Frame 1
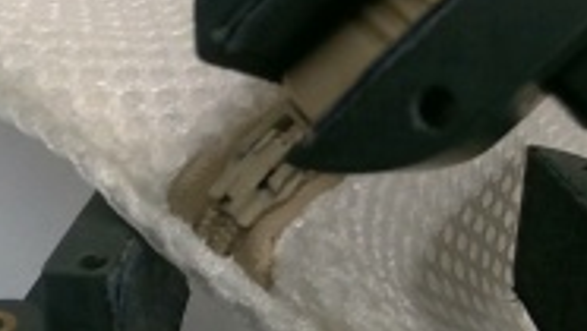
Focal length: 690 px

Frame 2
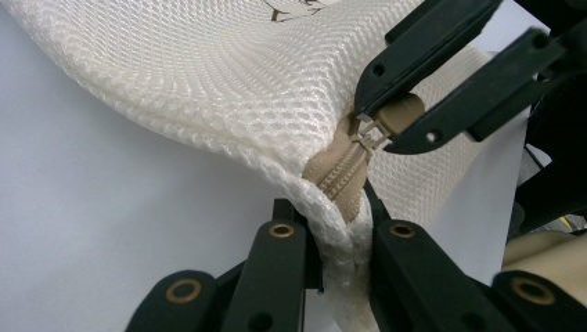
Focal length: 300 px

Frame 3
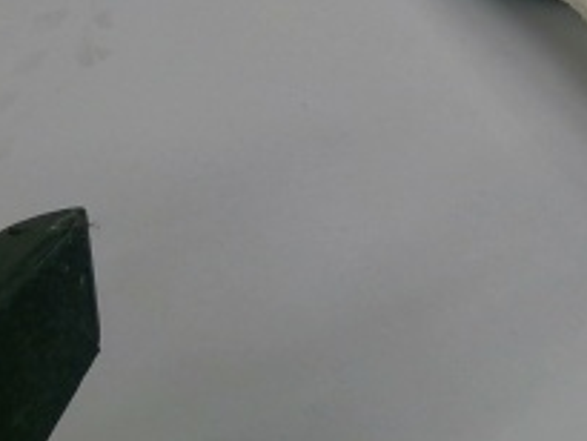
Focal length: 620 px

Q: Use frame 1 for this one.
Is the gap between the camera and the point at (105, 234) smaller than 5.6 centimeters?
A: No
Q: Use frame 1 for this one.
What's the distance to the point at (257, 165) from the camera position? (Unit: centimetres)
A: About 7.9 centimeters from the camera.
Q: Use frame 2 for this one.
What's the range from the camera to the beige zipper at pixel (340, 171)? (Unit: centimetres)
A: 7.4 centimeters, roughly.
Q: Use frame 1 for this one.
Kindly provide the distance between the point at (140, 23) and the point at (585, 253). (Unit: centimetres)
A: Estimated: 7.4 centimeters.
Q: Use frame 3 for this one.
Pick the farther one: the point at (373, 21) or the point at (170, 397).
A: The farther one is the point at (373, 21).
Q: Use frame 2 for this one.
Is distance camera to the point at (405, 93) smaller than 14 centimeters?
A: Yes
